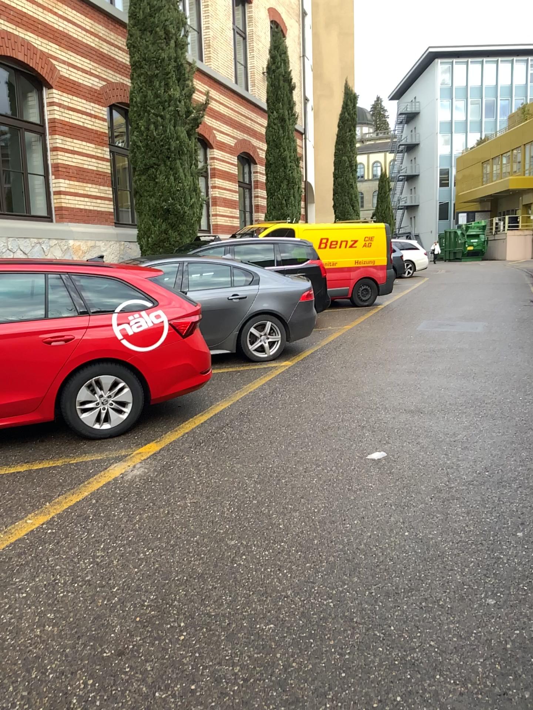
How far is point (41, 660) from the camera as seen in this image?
7.39 feet

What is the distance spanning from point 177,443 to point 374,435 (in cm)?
154

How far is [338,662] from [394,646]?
244 millimetres

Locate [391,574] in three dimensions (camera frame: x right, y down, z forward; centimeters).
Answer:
(59, 107, 277)

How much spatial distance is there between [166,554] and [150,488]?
85 cm

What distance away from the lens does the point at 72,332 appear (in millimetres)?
4574

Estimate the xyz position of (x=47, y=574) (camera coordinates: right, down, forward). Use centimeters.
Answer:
(-104, 108, 281)

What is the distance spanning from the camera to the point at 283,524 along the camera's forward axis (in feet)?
10.8

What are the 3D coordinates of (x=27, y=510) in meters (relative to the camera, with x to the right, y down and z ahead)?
(-1.40, 0.96, 3.48)

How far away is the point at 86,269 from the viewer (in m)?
4.85

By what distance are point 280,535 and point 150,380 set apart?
2136mm

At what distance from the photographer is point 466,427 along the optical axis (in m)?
4.75

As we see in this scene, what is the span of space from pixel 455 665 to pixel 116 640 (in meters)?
1.31

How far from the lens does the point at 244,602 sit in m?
2.59

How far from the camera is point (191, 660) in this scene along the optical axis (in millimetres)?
2234

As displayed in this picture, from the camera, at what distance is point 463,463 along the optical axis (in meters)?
4.09

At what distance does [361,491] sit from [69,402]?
235cm

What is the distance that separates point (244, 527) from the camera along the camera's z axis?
327 cm
